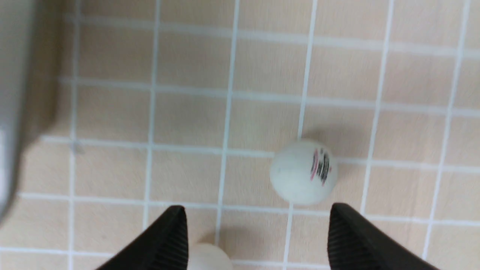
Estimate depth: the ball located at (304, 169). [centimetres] 18.3 centimetres.
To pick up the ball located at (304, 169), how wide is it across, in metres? 0.037 metres.
